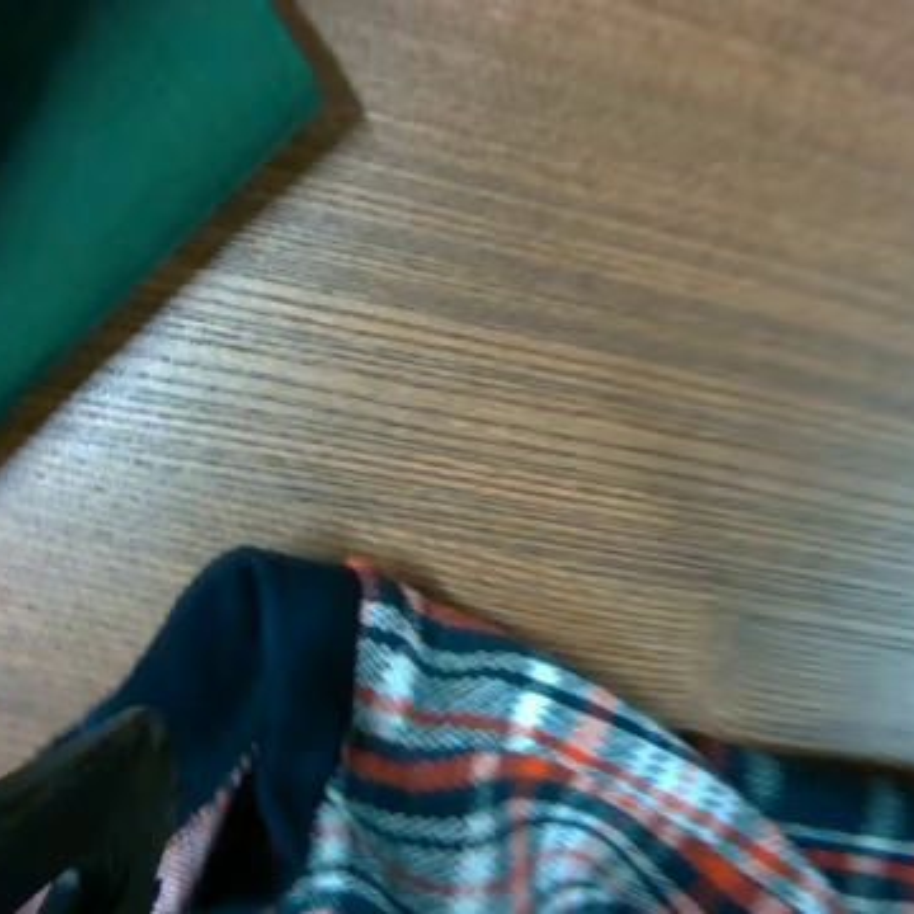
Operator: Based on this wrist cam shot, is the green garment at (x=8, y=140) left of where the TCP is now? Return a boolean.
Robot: True
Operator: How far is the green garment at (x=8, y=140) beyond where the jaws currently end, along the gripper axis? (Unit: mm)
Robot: 61 millimetres or so.
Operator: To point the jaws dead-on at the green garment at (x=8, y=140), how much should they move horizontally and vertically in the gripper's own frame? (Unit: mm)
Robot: Move 85 millimetres left and 61 millimetres up.
